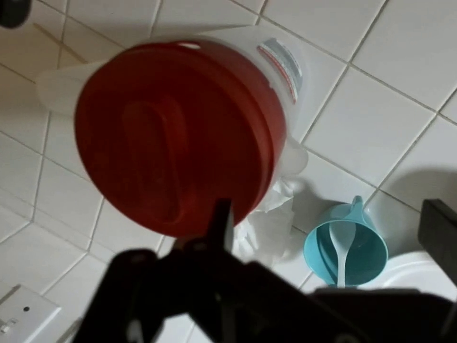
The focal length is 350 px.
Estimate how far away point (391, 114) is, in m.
0.396
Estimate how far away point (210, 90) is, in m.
0.172
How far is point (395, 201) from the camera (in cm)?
44.0
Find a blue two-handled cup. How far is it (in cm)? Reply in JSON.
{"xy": [368, 253], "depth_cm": 44.8}
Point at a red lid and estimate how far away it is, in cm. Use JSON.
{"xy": [179, 117], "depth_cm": 17.7}
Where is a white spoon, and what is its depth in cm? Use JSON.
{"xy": [342, 229], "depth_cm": 44.9}
